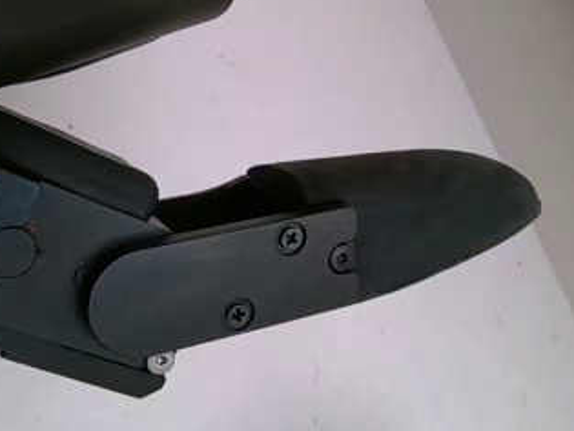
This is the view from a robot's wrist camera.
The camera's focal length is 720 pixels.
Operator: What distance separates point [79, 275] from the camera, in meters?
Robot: Around 0.076 meters.
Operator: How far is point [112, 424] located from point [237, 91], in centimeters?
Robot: Around 14.7 centimeters.
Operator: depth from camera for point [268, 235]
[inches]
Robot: It's 3.3 inches away.
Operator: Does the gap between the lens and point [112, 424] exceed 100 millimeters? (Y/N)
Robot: Y
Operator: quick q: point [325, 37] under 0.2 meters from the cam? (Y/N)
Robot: N
